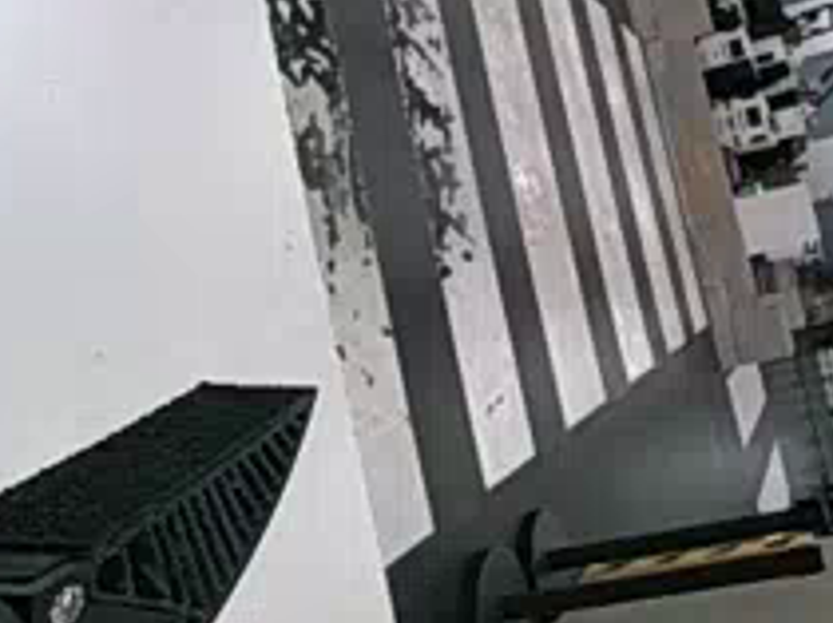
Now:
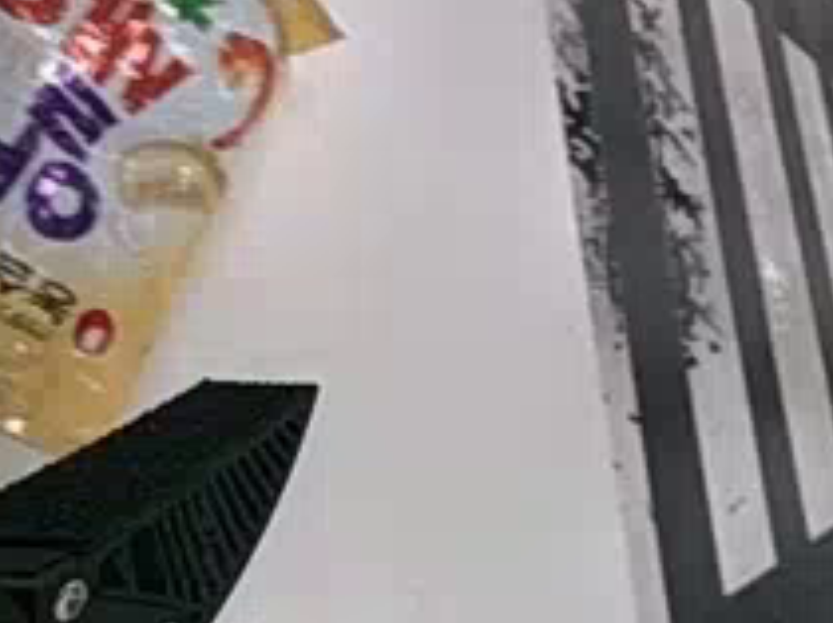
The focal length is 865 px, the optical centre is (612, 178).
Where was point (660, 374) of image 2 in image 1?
[413, 287]
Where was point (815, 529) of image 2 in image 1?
[571, 419]
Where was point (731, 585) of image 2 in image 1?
[492, 479]
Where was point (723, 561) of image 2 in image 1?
[484, 458]
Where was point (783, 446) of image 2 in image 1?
[538, 345]
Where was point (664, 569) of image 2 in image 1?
[424, 473]
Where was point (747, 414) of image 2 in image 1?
[503, 318]
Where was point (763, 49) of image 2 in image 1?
out of view
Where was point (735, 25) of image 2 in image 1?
out of view
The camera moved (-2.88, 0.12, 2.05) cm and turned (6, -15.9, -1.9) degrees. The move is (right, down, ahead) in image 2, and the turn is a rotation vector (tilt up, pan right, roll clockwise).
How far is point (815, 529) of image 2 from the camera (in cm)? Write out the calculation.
Same point in image 1: (571, 419)
Lens distortion: small
Corrected for the turn = (571, 419) rotated by (-6, 15.9, 1.9) degrees = (808, 530)
Parallax in x = 808 − 815 = -7 px, too small to triangulate
Depth ≈ 302.3 cm
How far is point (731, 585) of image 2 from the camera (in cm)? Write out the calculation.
Same point in image 1: (492, 479)
Lens distortion: small
Corrected for the turn = (492, 479) rotated by (-6, 15.9, 1.9) degrees = (722, 584)
Parallax in x = 722 − 731 = -9 px, too small to triangulate
Depth ≈ 239.2 cm
